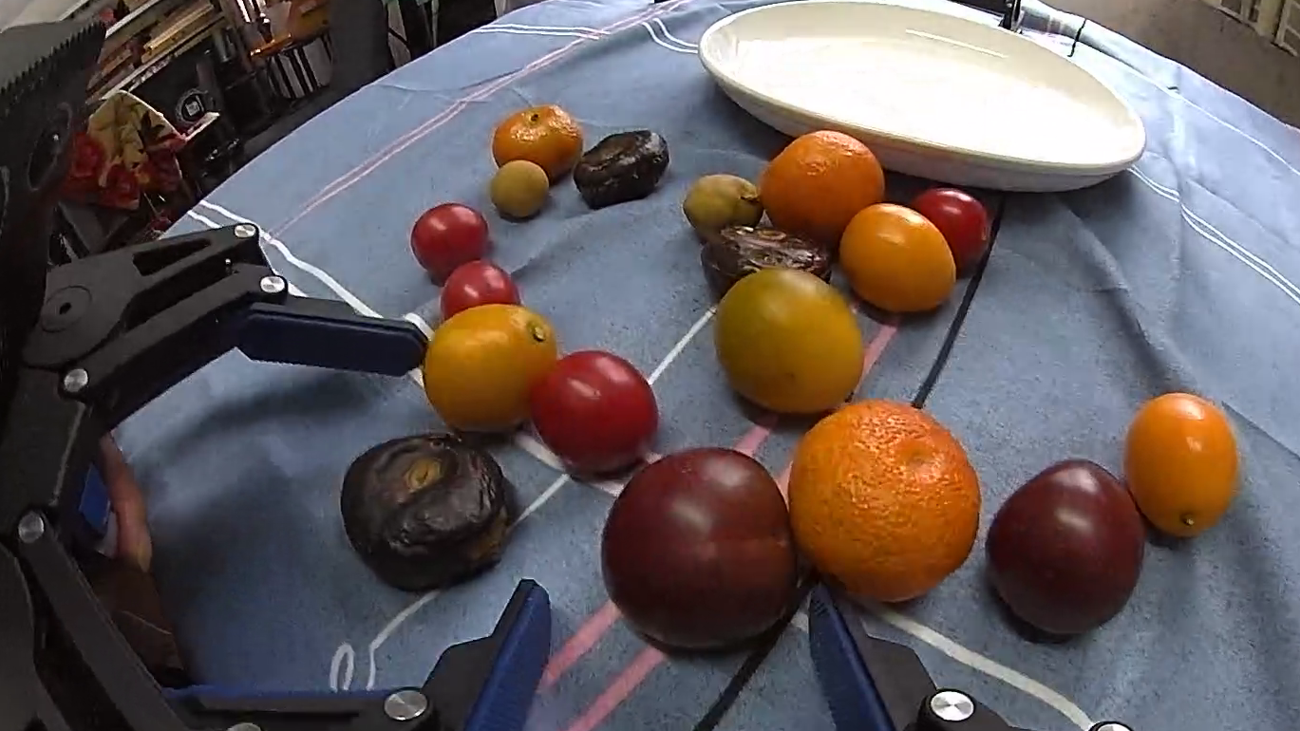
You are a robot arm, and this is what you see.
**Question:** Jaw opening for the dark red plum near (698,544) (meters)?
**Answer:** 0.038 meters.

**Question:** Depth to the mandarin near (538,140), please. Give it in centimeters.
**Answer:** 23.1 centimeters.

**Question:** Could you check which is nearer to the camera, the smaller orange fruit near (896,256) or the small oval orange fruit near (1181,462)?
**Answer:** The small oval orange fruit.

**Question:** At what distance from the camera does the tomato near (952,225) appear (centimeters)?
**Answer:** 17.5 centimeters.

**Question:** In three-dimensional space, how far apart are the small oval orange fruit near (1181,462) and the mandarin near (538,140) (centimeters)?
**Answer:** 26.7 centimeters.

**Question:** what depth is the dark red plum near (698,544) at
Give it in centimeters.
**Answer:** 10.6 centimeters.

